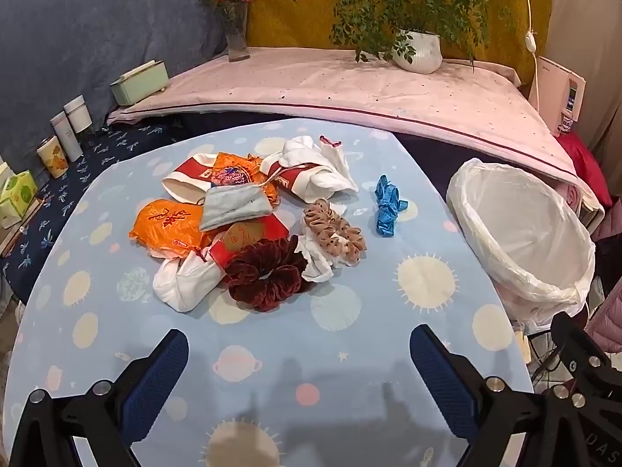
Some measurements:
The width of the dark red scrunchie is 7.5 centimeters.
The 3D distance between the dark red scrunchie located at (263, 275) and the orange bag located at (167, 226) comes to 14.0 centimeters.
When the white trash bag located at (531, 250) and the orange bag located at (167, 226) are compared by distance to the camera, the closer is the orange bag.
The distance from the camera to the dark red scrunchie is 25.1 centimeters.
